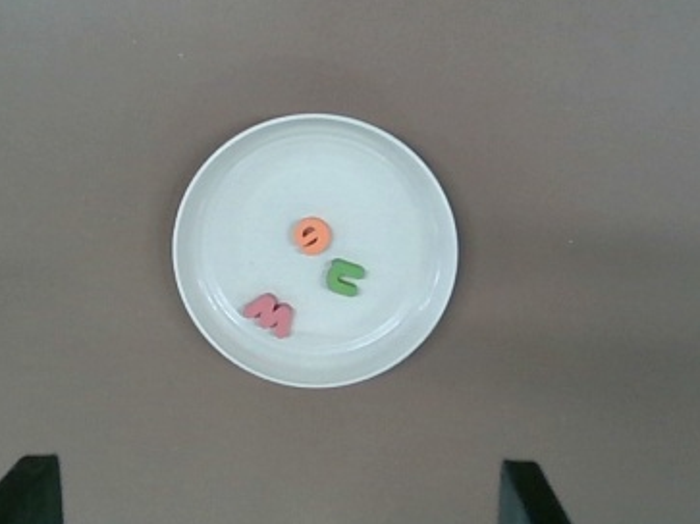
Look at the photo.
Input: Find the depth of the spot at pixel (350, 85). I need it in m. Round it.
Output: The depth is 0.51 m.
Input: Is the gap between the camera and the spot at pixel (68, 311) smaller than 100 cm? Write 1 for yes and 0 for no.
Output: 1
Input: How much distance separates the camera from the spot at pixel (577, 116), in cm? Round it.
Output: It's roughly 52 cm from the lens.
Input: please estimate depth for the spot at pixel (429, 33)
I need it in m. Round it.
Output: It's roughly 0.50 m from the lens.
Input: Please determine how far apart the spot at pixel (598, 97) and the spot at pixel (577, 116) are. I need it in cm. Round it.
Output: Looks like 2 cm.
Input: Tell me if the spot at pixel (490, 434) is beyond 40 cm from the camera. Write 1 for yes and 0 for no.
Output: 1
